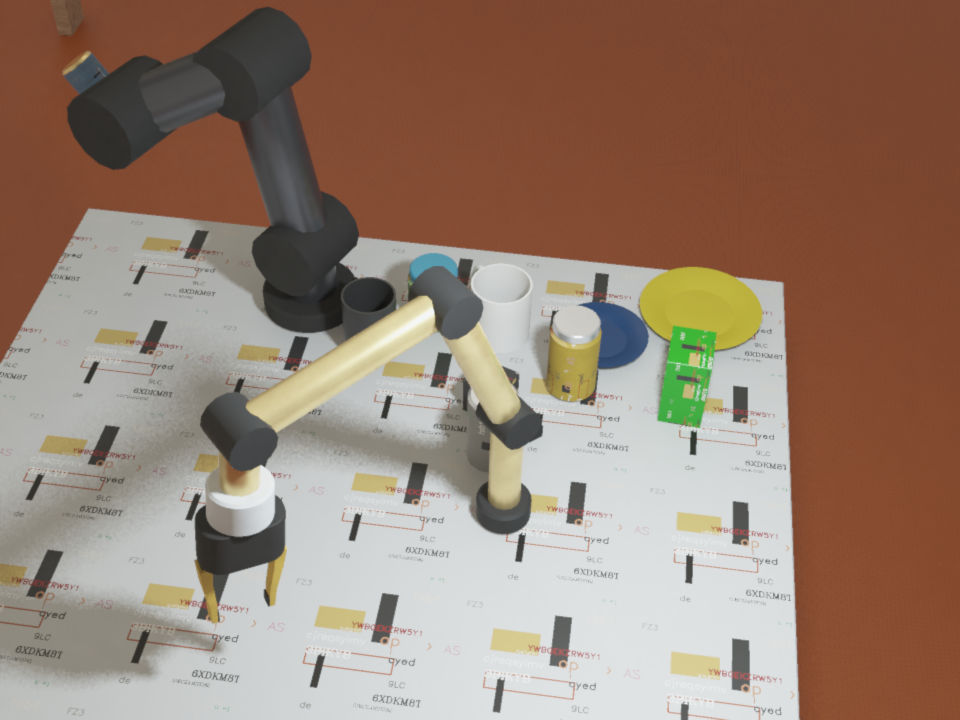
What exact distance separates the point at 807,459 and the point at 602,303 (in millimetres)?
1059

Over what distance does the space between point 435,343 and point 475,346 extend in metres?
0.523

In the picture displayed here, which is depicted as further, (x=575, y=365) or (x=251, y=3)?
(x=251, y=3)

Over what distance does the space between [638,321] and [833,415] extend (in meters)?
1.149

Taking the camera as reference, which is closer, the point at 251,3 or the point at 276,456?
the point at 276,456

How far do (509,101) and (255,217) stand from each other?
2.841 ft

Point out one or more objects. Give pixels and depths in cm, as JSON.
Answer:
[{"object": "mug", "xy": [504, 317], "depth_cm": 186.8}, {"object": "box", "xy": [687, 376], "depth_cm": 175.6}]

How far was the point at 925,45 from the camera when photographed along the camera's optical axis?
4.061 meters

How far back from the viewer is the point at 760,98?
3.834 metres

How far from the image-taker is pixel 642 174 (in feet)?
11.681

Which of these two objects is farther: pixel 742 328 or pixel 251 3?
pixel 251 3

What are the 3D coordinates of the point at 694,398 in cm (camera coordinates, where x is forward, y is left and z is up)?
(178.2, -29.2, -5.2)

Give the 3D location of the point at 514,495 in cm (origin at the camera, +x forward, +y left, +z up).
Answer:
(165.4, -4.4, -17.1)

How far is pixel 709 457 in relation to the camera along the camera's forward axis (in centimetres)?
178.3

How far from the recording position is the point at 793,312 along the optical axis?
3.179 meters

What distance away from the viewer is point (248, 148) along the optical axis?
70.04 inches

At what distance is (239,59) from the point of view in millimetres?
1652

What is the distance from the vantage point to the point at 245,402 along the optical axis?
1.299 metres
